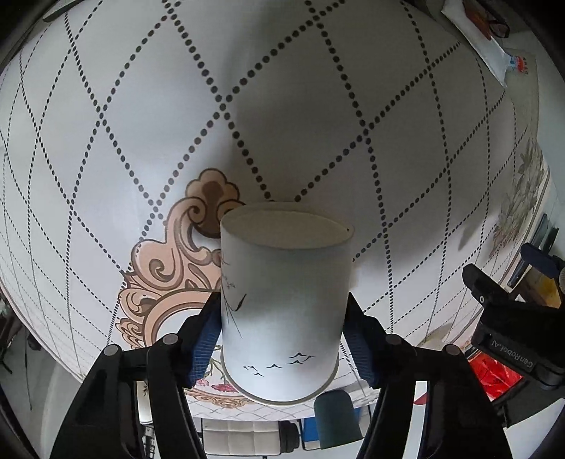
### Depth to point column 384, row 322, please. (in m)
The depth is 0.198 m.

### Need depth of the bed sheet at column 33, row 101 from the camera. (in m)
This photo doesn't show any bed sheet.

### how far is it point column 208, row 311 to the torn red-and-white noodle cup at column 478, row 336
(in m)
I can't tell, because I don't see any torn red-and-white noodle cup.

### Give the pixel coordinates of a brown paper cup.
I can't answer that: there isn't a brown paper cup in the photo.

